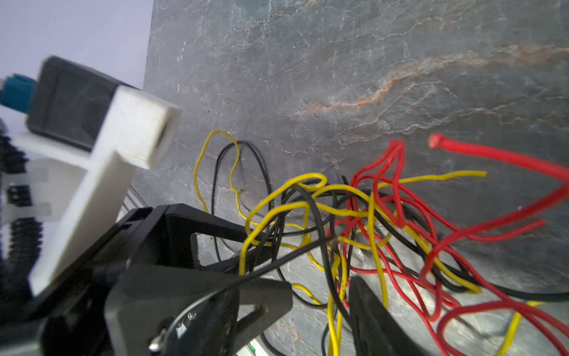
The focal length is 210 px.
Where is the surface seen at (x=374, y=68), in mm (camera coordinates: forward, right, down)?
(160, 71, -82)

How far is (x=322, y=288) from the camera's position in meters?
0.196

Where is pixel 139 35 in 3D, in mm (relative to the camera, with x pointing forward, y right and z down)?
(454, -310, -287)

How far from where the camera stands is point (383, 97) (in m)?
0.157

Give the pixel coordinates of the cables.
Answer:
(365, 214)

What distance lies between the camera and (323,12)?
18.7 cm

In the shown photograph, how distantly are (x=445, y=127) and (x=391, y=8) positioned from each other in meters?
0.095

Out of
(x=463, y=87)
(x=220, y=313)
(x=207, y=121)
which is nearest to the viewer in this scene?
(x=220, y=313)

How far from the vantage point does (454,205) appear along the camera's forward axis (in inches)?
5.23

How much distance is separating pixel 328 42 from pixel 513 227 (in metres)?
0.181

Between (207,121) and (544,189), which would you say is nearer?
(544,189)

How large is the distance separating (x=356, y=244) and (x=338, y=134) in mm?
85

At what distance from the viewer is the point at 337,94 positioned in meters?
0.181

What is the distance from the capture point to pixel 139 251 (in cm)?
11.2

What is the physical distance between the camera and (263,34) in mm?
235

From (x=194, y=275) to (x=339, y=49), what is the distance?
18.8 centimetres

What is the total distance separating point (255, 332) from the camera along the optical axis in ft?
0.380
